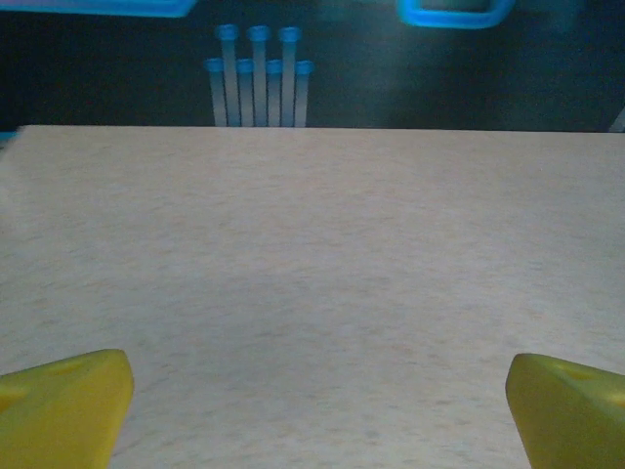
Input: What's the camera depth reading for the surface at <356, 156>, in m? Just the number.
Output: 0.506
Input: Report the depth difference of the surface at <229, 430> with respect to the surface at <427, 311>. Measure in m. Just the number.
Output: -0.080
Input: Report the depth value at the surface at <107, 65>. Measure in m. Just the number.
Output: 0.460
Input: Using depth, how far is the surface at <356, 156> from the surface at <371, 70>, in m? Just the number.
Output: 0.113
